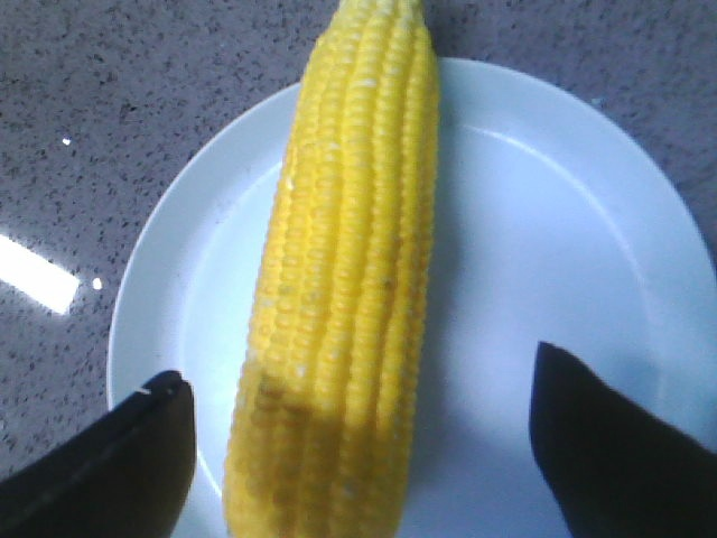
Q: What is the fingertip distance to the corn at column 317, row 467?
A) 3.9 centimetres
B) 2.5 centimetres
A: B) 2.5 centimetres
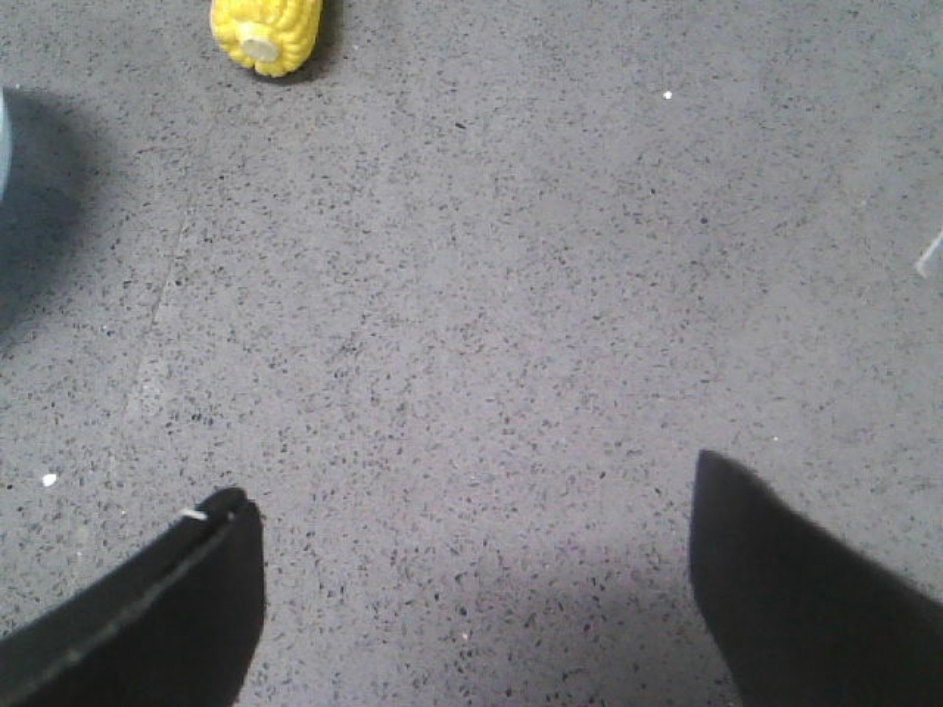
Q: What is the fingertip distance to the corn?
A) 21.3 centimetres
B) 14.8 centimetres
C) 30.8 centimetres
D) 44.6 centimetres
A: C) 30.8 centimetres
